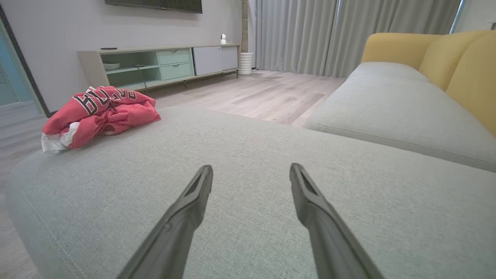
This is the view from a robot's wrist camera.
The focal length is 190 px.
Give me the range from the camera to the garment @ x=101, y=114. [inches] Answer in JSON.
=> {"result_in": 16.3}
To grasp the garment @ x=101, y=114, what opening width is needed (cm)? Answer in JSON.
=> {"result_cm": 9.7}
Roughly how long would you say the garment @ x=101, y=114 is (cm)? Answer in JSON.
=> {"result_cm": 24.2}
